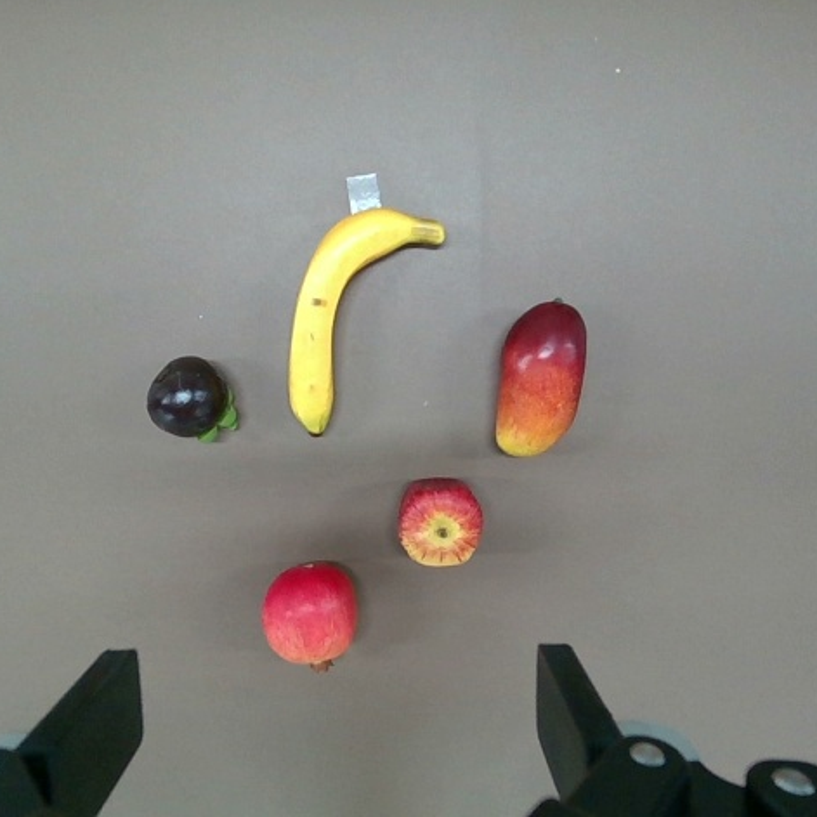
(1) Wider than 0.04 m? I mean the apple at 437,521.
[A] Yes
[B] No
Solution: A
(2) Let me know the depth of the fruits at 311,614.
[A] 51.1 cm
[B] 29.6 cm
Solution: A
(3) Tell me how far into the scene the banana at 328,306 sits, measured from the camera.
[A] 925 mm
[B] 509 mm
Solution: B
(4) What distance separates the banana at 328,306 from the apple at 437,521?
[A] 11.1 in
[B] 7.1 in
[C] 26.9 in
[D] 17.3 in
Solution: B
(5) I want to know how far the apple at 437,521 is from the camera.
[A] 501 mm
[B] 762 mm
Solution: A
